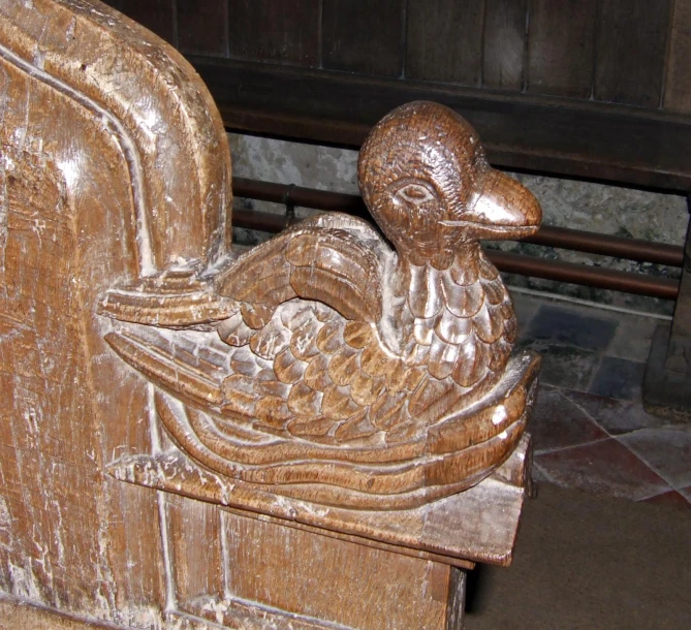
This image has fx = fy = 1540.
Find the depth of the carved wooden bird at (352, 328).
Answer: roughly 90.7 cm
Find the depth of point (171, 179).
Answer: roughly 92.1 cm
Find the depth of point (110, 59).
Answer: roughly 90.1 cm
